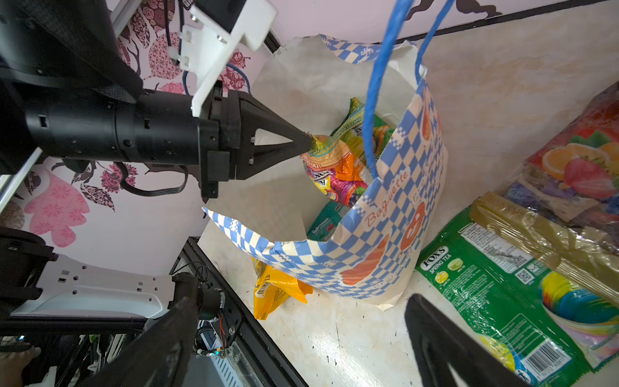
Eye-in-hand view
Would lifting the green packet located at (546,327) straight up in the picture leave it on the left side of the image?
no
If a background remover erased everything farther away than the nearer of the teal packet located at (323,227) and the green packet located at (546,327), would the teal packet located at (323,227) be erased?
yes
If you kept only the pixel columns with index below width / 2, would the green packet located at (546,327) still be visible?
no
